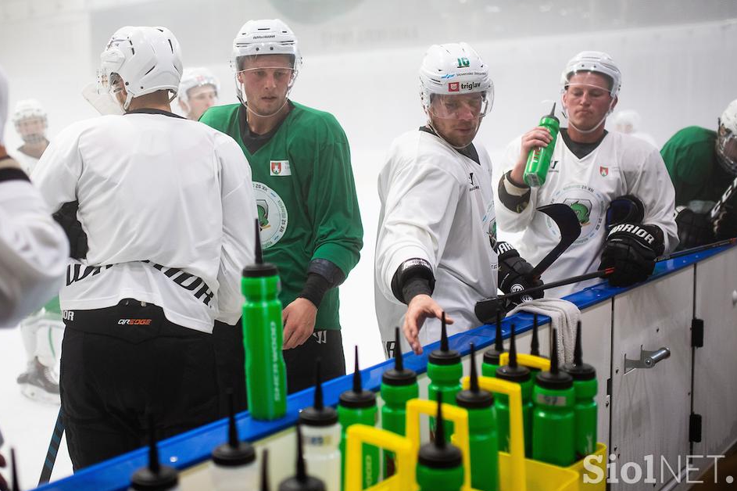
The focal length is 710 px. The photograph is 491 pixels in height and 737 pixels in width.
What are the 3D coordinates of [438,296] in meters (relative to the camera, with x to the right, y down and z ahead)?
(0.18, 0.13, 1.82)

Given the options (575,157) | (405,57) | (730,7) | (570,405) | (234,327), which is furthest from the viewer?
(405,57)

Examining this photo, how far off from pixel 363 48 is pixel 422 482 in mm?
5735

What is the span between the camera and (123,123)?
4.85 ft

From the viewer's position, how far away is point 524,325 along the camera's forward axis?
5.04 feet

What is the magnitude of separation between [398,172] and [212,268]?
551 mm

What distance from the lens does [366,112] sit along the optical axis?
20.5ft

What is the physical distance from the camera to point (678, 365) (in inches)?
88.1

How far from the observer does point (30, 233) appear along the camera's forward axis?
72cm

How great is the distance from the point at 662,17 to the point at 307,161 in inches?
167

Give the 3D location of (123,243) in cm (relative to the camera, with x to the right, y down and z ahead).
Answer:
(-50, 0, 144)

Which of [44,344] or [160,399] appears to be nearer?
[160,399]

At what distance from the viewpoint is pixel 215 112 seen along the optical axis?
7.34 ft

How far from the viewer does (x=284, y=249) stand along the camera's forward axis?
2.08 m

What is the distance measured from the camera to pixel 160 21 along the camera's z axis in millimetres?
6679

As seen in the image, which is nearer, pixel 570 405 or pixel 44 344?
pixel 570 405

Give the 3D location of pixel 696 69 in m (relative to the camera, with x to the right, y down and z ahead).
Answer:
(2.45, -1.31, 5.34)

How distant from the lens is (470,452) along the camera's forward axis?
0.91 m

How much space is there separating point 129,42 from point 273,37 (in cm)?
54

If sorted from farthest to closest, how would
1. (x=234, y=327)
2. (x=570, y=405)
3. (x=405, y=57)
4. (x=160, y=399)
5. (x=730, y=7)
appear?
(x=405, y=57)
(x=730, y=7)
(x=234, y=327)
(x=160, y=399)
(x=570, y=405)

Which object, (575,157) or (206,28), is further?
(206,28)

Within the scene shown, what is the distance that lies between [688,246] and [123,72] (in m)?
2.47

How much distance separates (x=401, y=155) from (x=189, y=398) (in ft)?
2.59
